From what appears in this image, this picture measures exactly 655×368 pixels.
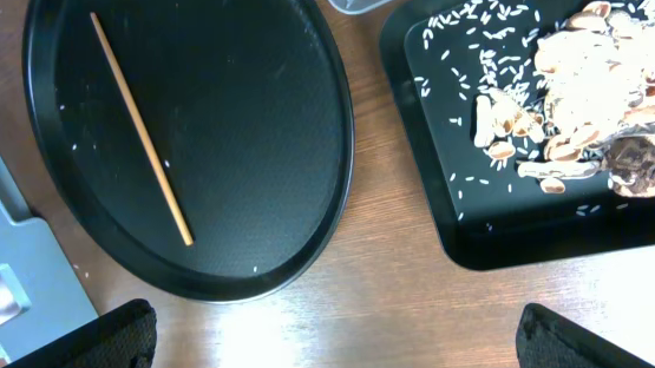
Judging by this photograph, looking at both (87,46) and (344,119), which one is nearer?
(344,119)

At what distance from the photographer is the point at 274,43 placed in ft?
1.014

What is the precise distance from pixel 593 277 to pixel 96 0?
487 millimetres

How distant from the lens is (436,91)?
0.909 feet

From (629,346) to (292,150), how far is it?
1.002 feet

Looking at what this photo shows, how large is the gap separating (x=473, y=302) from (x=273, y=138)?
221 mm

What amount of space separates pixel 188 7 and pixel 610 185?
1.139 feet

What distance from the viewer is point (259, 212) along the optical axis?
36.7 cm

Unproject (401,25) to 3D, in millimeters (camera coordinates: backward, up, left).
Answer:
(-262, 109, -51)

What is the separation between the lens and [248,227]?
1.235 ft

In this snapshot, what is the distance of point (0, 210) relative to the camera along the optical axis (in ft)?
1.501

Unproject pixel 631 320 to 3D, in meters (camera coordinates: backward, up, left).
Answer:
(-0.278, -0.101, -0.226)

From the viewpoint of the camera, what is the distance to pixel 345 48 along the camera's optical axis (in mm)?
294

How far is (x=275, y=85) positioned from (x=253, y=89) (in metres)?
0.022

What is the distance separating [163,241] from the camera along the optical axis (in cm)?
42.6

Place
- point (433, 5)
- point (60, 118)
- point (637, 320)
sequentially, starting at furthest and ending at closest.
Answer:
point (60, 118) → point (637, 320) → point (433, 5)

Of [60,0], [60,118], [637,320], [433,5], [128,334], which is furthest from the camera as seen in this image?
[60,118]

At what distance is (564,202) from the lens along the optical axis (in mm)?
268

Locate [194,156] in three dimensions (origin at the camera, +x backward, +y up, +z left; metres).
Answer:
(-0.374, 0.027, 0.129)

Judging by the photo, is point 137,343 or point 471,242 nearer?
point 137,343

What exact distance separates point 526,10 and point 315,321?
1.055ft

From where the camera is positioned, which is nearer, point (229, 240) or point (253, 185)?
point (253, 185)

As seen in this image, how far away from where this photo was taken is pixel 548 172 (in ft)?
0.866
